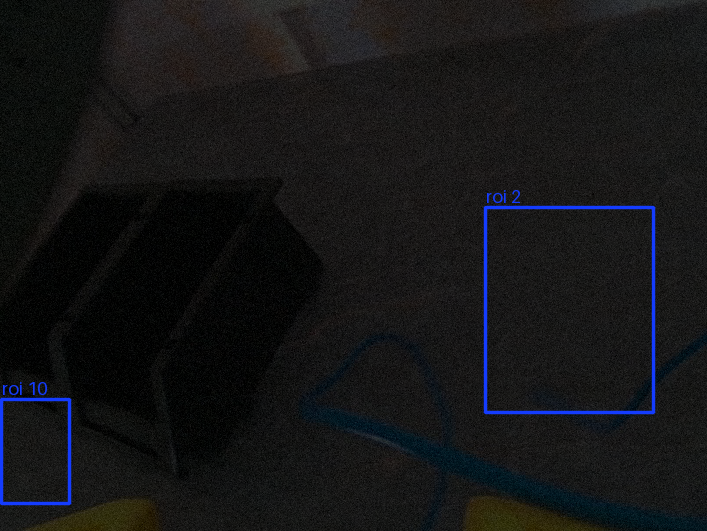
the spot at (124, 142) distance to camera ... 80.1 cm
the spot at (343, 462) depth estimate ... 36.3 cm
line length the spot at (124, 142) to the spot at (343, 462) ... 57.2 cm
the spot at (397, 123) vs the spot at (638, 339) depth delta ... 21.2 cm
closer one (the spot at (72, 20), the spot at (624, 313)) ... The spot at (72, 20)
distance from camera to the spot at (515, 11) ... 52.2 cm
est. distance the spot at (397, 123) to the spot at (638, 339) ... 27.5 cm
